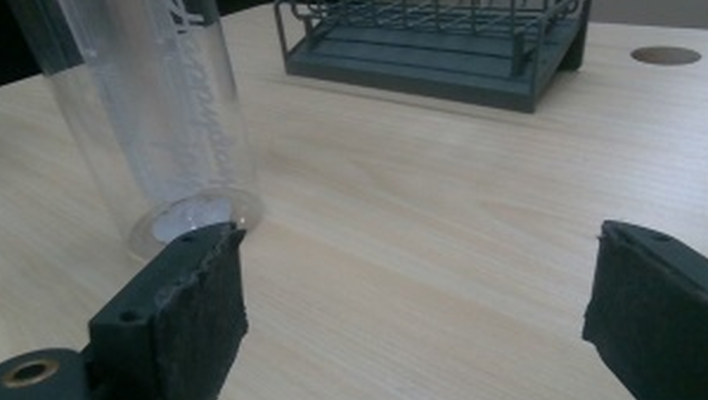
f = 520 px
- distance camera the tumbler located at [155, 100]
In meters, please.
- 0.205 meters
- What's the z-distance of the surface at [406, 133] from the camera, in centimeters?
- 33.5 centimeters
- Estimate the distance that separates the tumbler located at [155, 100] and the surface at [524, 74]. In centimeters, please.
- 24.2 centimeters
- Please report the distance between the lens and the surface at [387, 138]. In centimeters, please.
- 33.1 centimeters
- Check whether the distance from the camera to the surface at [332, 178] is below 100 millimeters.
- no
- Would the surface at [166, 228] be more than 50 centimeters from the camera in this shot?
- no
